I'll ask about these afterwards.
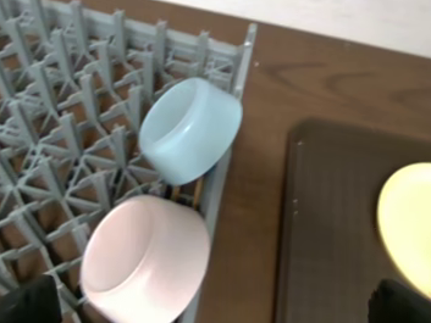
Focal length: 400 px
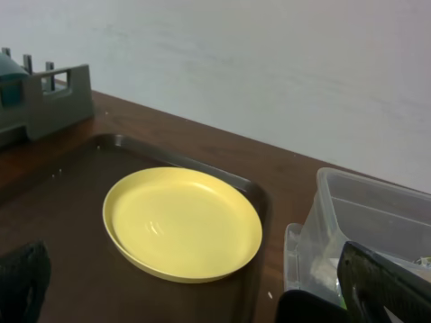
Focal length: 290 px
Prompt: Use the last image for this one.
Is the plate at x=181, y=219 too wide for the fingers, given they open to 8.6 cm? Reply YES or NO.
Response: YES.

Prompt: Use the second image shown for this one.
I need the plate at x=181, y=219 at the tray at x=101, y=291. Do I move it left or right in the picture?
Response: left

